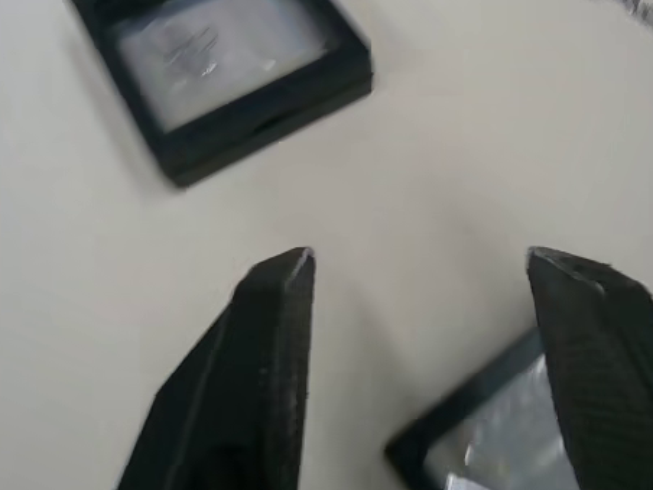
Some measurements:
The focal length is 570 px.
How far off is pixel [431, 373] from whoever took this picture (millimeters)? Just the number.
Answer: 141
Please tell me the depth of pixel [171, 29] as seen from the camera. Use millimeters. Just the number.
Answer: 183
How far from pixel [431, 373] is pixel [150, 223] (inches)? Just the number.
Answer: 3.5
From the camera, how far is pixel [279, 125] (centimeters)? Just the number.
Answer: 16.4
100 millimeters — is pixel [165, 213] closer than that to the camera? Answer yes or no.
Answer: No
